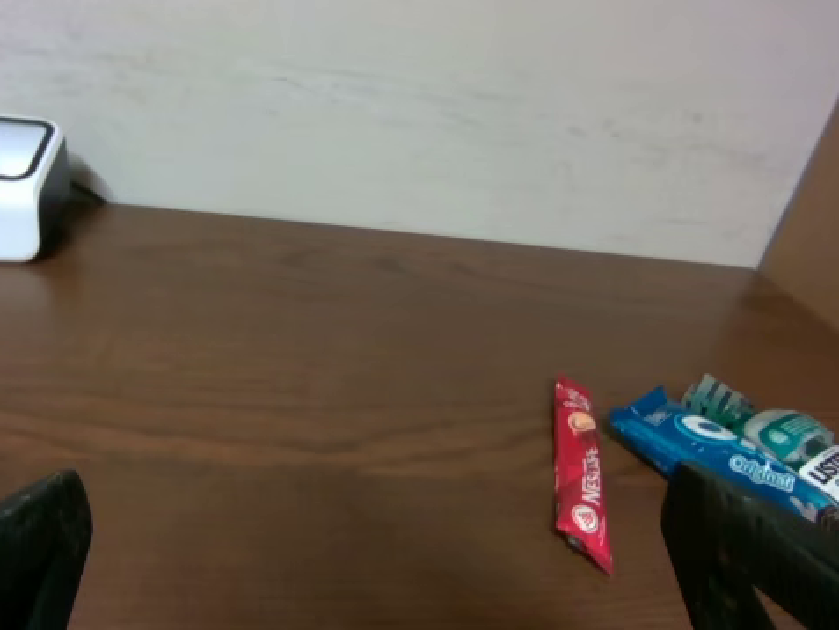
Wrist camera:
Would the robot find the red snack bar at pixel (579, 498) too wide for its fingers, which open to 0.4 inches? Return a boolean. true
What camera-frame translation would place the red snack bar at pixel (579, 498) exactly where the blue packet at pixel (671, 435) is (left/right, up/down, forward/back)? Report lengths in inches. right by 2.7 inches, up by 1.1 inches and forward by 1.3 inches
